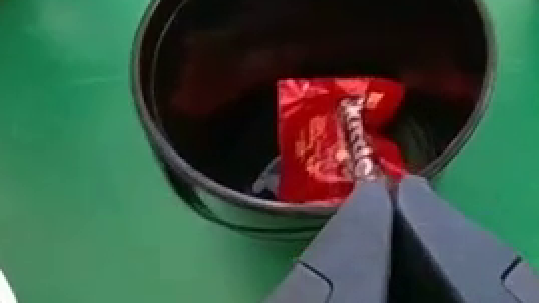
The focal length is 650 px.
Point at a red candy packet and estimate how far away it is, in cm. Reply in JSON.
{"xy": [335, 113], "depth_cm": 34.0}
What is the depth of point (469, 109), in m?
0.261
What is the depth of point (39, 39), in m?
0.422
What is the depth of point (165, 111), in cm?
27.8
